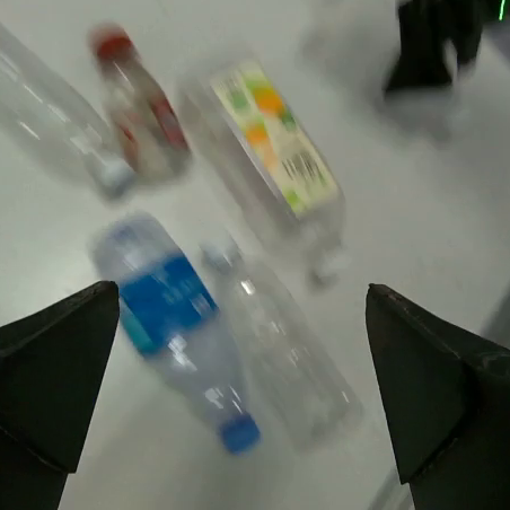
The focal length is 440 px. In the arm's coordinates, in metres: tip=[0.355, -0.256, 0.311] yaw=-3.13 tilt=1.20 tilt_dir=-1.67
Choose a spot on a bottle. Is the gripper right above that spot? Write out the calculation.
Bottle: at (172, 321)
Going straight down, the gripper lands at: (173, 346)
Offset right in the image ~ -0.004 m
Offset up in the image ~ 0.021 m
Image right, in the arm's axes = (cos(yaw), sin(yaw)) = (cos(-3.13), sin(-3.13)) = (-1.000, -0.012)
Image up, in the arm's axes = (-sin(yaw), cos(yaw)) = (0.012, -1.000)
Move = offset right * image right + offset up * image up = -0.004 * (-1.000, -0.012) + 0.021 * (0.012, -1.000) = (0.004, -0.021) m
Target = tip + move = (0.355, -0.256) + (0.004, -0.021) = (0.359, -0.277) m
Length of the move = sqrt(0.004**2 + (-0.021)**2) = 0.021 m
Lined up (within 0.02 m)? 0.021 >= 0.02, so no
